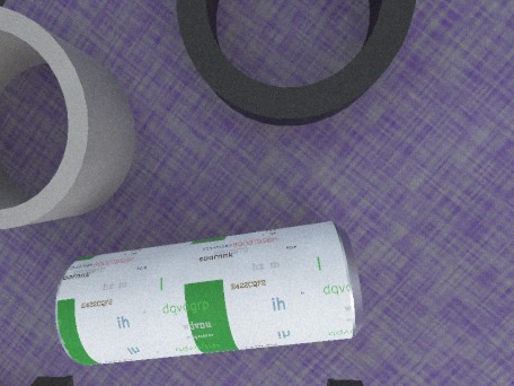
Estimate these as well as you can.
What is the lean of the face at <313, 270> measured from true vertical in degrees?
64 degrees
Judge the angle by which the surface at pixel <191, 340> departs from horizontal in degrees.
27 degrees
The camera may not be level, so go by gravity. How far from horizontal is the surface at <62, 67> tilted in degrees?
0 degrees
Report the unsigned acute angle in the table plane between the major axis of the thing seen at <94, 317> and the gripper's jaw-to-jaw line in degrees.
10 degrees
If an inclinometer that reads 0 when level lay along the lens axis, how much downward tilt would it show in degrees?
85 degrees
